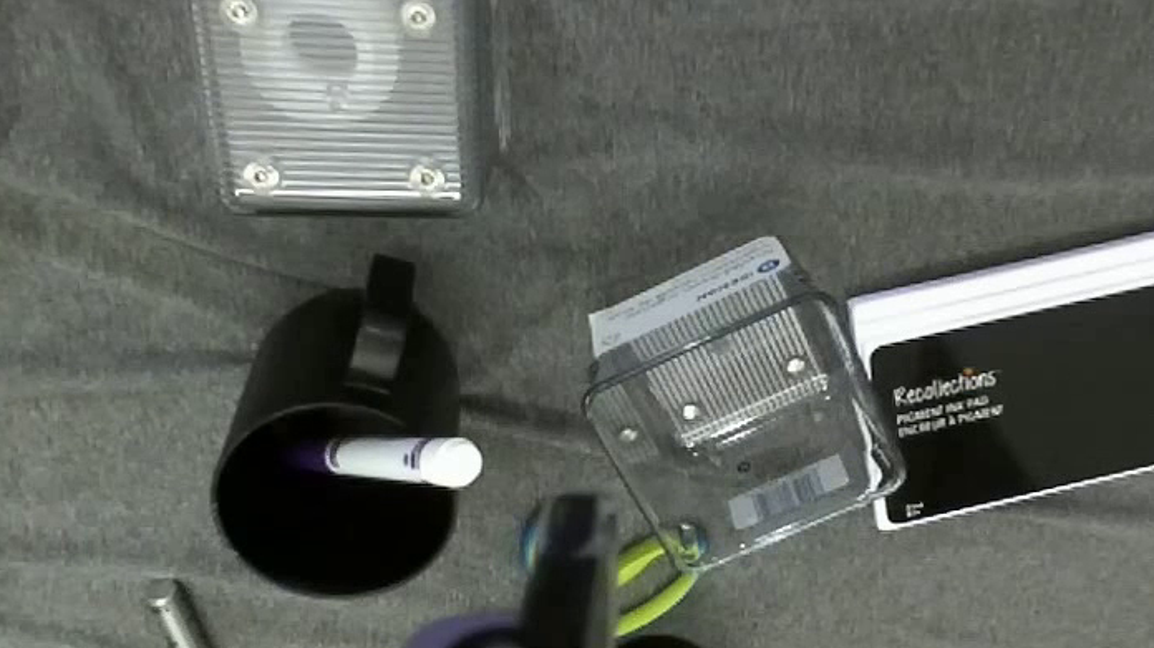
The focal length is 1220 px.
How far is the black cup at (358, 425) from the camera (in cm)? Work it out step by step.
True size ~ 13.2 cm
Endpoints: (300, 594), (414, 265)
Size in the image = sqrt((414 - 300)**2 + (594 - 265)**2) = 348 px
Distance = focal length * true size / size in the image = 1220 * 13.2 / 348 = 46.3 cm
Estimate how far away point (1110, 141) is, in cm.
50.6
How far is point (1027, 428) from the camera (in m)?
0.559
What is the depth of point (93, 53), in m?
0.434
